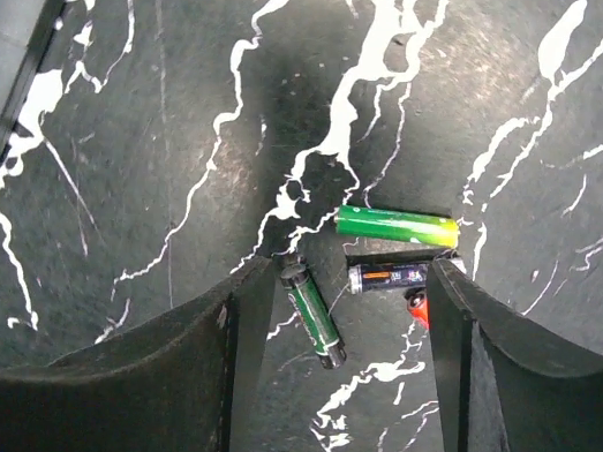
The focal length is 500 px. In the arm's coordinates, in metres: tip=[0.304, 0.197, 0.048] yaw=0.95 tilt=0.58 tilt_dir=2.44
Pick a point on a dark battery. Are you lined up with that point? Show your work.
Dark battery: pixel (370, 276)
Where the gripper would land: (345, 237)
Error right in the picture ≈ 0.009 m
Error up in the picture ≈ -0.016 m
Picture right, in the arm's axes = (cos(yaw), sin(yaw)) = (cos(0.95), sin(0.95)) = (0.582, 0.813)
Picture up, in the arm's axes = (-sin(yaw), cos(yaw)) = (-0.813, 0.582)
Move = error right × picture right + error up × picture up = 0.009 × (0.582, 0.813) + (-0.016) × (-0.813, 0.582) = (0.018, -0.002) m
Target = tip + move = (0.304, 0.197) + (0.018, -0.002) = (0.322, 0.195) m
Distance to move = √(0.018² + (-0.002)²) = 0.018 m
Lined up (within 0.02 m)? 0.018 < 0.02, so yes
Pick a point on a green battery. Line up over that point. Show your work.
Green battery: pixel (360, 221)
Where the gripper would land: (345, 237)
Error right in the picture ≈ 0.005 m
Error up in the picture ≈ 0.006 m
Picture right, in the arm's axes = (cos(yaw), sin(yaw)) = (cos(0.95), sin(0.95)) = (0.582, 0.813)
Picture up, in the arm's axes = (-sin(yaw), cos(yaw)) = (-0.813, 0.582)
Move = error right × picture right + error up × picture up = 0.005 × (0.582, 0.813) + 0.006 × (-0.813, 0.582) = (-0.002, 0.008) m
Target = tip + move = (0.304, 0.197) + (-0.002, 0.008) = (0.302, 0.205) m
Distance to move = √((-0.002)² + 0.008²) = 0.008 m
Lined up before moving (within 0.02 m)? 0.008 < 0.02, so yes
